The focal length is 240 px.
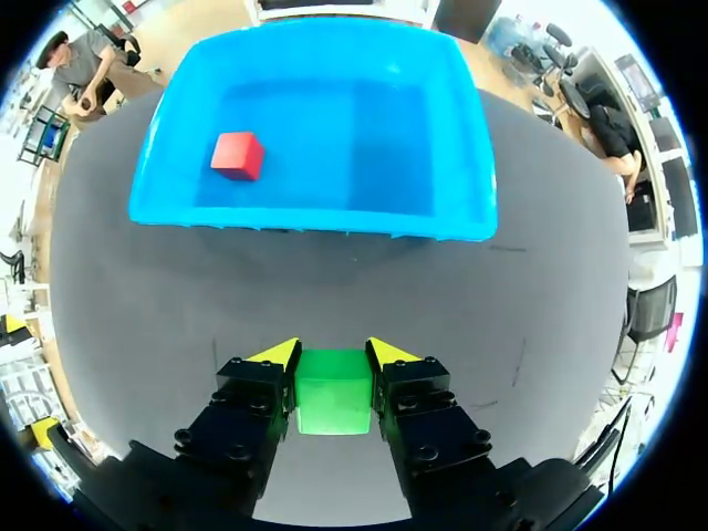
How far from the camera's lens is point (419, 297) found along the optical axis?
178mm

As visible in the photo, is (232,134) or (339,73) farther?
(339,73)

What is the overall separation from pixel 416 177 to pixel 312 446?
0.266 m

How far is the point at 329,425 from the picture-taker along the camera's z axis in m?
0.074

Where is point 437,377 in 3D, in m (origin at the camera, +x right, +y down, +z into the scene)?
(0.034, 0.042, 0.070)

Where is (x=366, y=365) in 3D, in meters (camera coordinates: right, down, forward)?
(0.011, 0.046, 0.092)

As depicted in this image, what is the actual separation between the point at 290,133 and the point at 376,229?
131 millimetres

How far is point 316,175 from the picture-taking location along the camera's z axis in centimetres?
17.7

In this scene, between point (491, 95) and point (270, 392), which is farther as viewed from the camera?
point (491, 95)

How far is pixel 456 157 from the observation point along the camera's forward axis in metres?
0.133

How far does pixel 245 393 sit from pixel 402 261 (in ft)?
0.477

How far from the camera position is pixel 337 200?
176mm

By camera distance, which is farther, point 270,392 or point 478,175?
point 478,175

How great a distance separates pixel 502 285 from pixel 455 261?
59mm

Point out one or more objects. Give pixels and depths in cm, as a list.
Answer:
- green cube (333,404): 7.6 cm
- red cube (237,155): 14.6 cm
- blue plastic box (310,218): 10.7 cm

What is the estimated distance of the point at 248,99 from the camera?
0.176m

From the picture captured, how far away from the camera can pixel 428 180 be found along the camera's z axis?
0.175m

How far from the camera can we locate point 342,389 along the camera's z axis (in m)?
0.078
